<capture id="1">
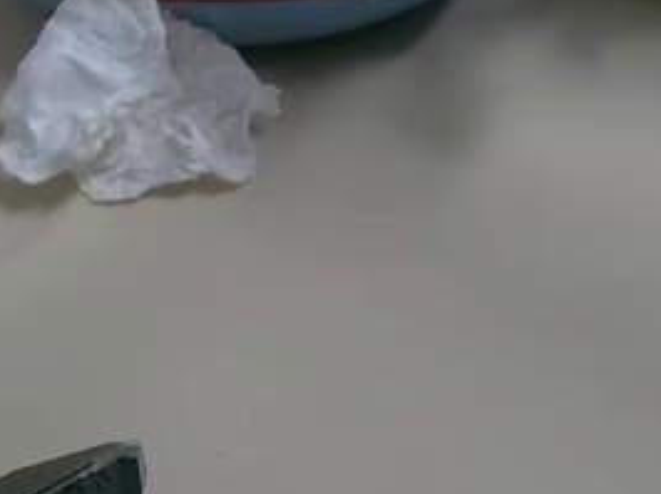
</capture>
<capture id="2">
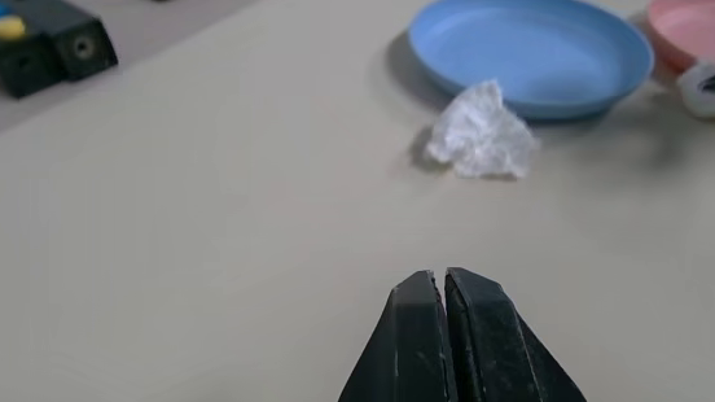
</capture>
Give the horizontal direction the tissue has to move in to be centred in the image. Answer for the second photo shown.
Left.
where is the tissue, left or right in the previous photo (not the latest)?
Left.
